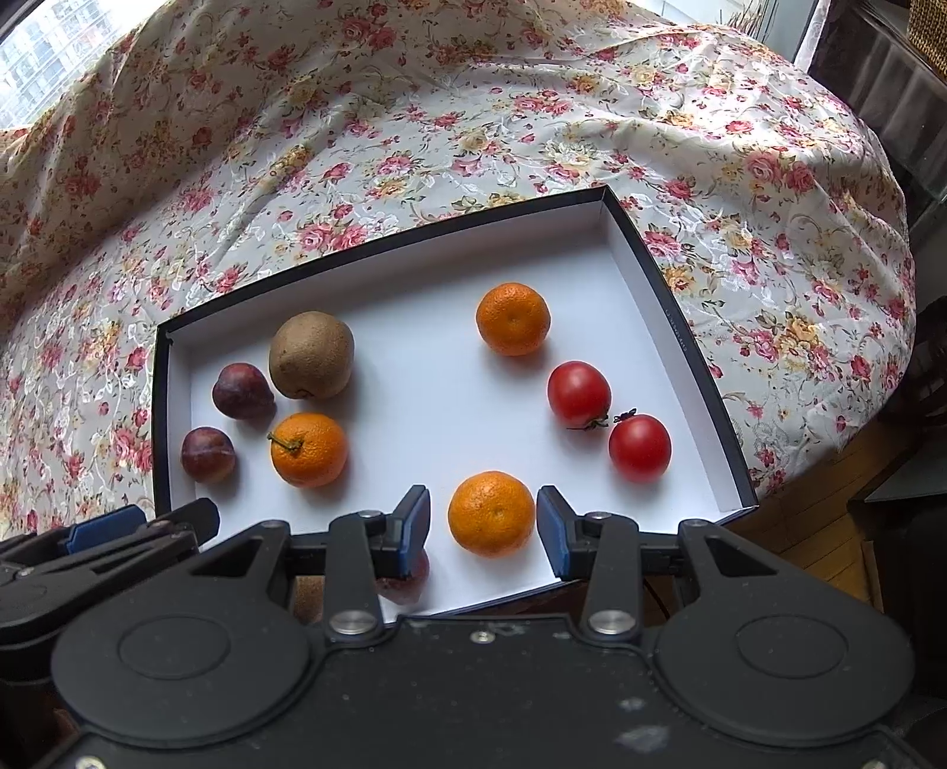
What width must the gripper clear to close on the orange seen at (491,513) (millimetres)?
42 millimetres
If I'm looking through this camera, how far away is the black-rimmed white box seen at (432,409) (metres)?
0.25 metres
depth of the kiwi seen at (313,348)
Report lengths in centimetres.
23 centimetres
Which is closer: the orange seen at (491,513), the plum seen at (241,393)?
the orange
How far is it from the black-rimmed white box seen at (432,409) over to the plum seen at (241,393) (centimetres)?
12 centimetres
